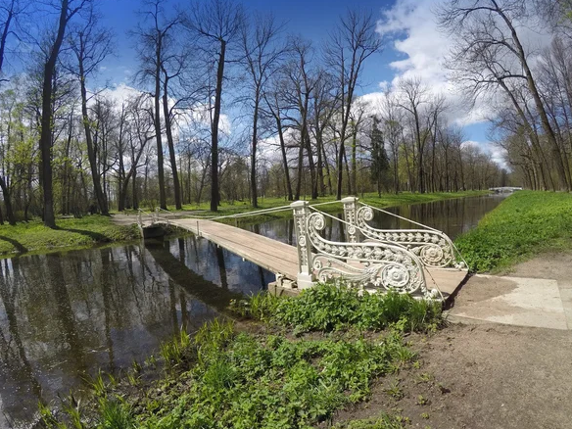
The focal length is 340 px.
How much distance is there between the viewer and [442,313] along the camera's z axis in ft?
12.8

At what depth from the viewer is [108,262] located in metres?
11.3

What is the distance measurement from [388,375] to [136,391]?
8.65 ft

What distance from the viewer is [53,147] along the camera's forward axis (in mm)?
28257

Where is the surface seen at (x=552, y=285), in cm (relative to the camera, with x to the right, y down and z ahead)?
(345, 92, 442)

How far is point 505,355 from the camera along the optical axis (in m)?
2.87

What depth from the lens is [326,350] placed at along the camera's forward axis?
135 inches

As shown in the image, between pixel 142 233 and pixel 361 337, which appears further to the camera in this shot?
pixel 142 233

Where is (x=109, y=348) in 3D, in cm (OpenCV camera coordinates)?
(-256, 193, 491)

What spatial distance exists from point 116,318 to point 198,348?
8.60 feet

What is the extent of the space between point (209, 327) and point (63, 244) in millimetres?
12660

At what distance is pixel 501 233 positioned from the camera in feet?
26.2

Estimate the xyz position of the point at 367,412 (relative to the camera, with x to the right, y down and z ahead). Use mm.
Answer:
(582, 1413, 2427)

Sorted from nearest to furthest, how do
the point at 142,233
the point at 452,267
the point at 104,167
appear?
1. the point at 452,267
2. the point at 142,233
3. the point at 104,167

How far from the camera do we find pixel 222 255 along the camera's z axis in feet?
39.4

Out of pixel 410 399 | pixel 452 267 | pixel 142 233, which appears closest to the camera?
pixel 410 399

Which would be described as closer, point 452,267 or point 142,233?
point 452,267

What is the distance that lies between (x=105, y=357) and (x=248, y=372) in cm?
255

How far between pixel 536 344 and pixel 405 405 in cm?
147

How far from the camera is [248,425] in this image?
2405 millimetres

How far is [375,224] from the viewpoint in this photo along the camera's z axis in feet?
57.8

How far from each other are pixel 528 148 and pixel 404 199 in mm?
15603
